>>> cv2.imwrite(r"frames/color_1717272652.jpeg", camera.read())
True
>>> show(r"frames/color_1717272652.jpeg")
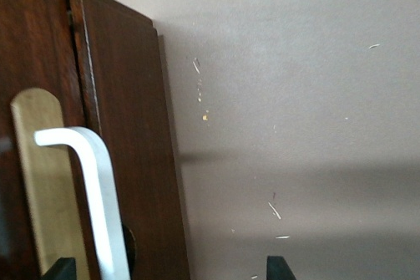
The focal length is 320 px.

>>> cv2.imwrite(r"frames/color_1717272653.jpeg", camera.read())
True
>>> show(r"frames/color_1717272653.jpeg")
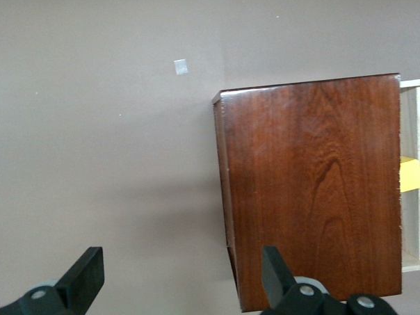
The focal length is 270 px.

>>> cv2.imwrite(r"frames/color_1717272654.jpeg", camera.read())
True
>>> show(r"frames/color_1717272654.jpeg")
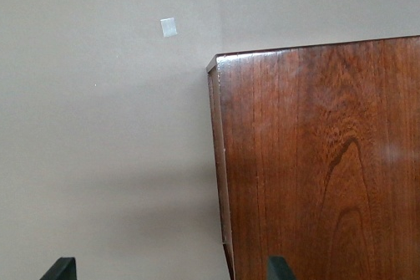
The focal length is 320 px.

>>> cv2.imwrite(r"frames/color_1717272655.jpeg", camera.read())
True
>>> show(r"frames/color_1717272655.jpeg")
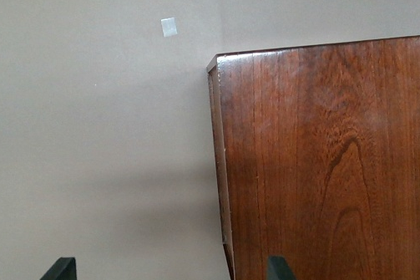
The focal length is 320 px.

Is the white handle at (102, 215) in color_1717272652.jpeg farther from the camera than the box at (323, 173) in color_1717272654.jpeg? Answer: no
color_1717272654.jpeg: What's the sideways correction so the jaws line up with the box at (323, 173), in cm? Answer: 17.2 to the right
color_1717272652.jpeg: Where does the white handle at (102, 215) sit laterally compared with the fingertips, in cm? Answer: 3.1 to the left
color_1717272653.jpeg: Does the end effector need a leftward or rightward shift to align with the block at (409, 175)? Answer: right
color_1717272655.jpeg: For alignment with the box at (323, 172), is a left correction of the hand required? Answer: no
